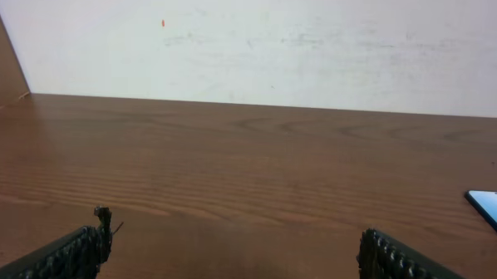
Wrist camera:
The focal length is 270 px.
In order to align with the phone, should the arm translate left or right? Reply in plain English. Right!
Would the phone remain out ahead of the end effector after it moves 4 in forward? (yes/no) Yes.
